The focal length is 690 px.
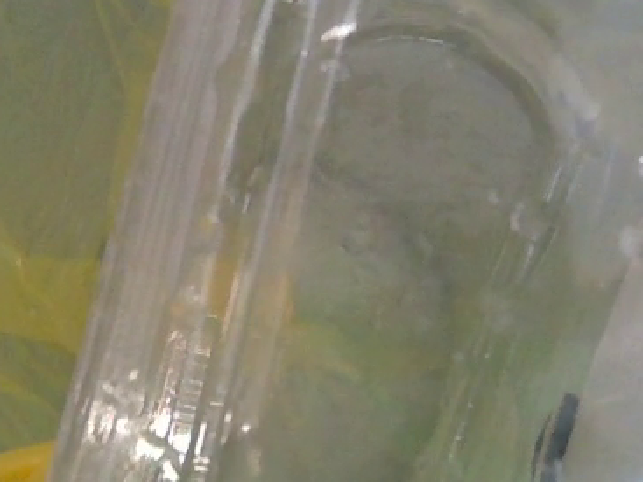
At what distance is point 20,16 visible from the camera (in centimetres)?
21.9

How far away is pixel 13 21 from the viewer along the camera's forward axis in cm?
21.7

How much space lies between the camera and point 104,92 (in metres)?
0.277

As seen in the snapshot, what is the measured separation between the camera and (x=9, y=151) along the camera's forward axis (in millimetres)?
248

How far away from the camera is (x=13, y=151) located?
249 mm

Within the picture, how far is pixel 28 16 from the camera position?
0.727 ft

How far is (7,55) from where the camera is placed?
0.736 ft

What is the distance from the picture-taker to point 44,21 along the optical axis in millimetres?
229
